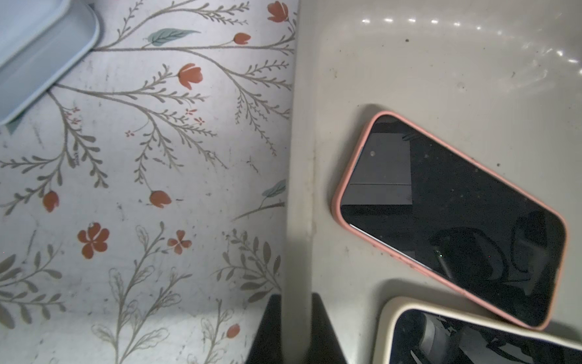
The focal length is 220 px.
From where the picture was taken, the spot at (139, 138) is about 133 millimeters away.
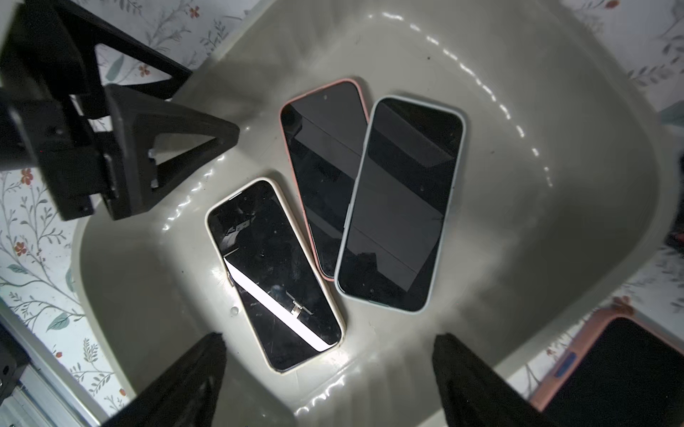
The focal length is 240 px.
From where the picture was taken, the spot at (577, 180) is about 161 millimeters away.
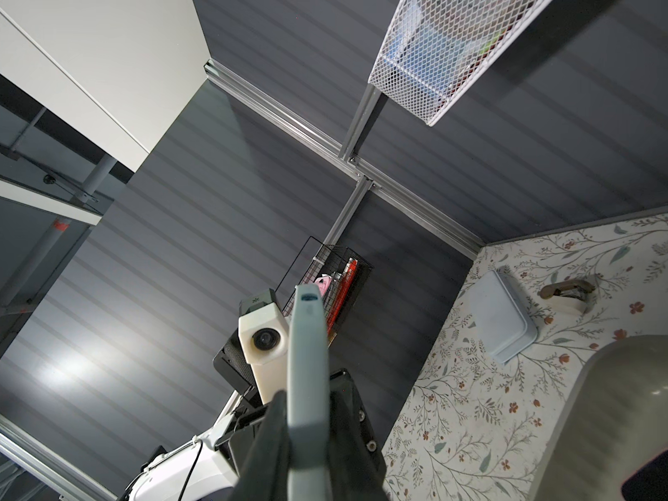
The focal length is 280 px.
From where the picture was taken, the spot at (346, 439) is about 74 millimeters away.
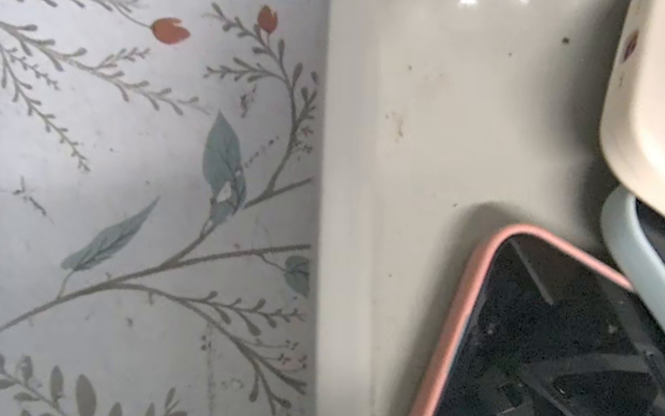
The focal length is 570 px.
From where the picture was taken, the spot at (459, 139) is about 162 millimeters away.
